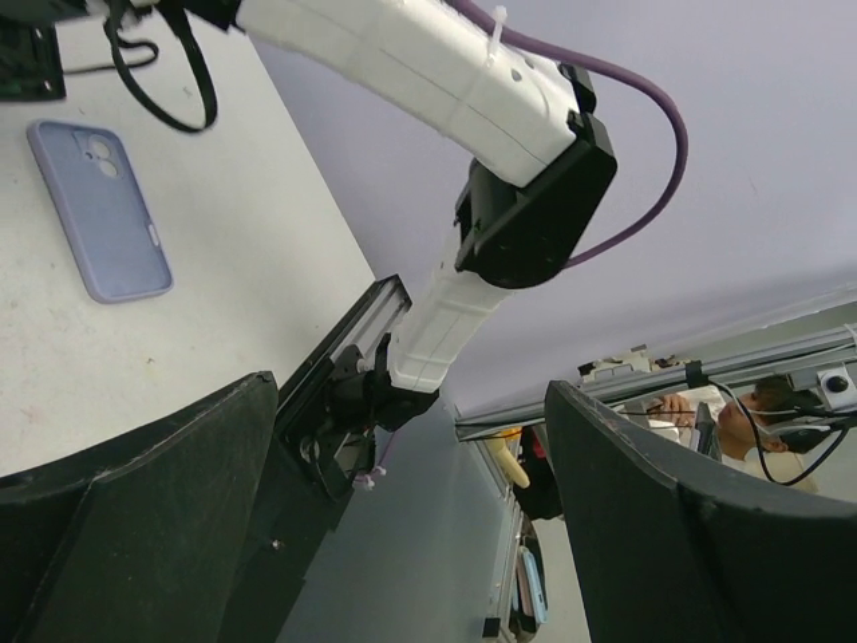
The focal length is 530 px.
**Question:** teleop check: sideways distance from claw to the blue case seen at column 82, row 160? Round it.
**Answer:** Left by 29cm.

